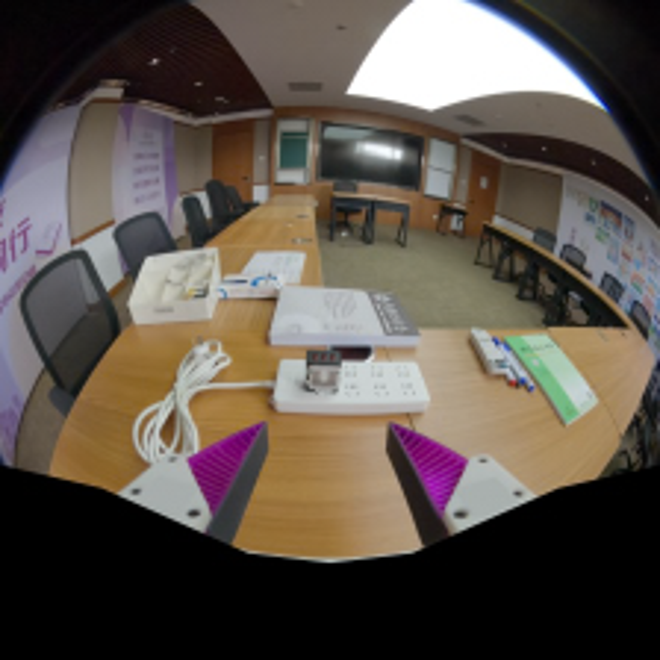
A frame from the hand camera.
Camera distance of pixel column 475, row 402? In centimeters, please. 36.9 cm
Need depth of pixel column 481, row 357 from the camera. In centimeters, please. 45.6 cm
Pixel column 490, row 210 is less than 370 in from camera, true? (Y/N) Y
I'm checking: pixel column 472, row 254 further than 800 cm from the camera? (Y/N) N
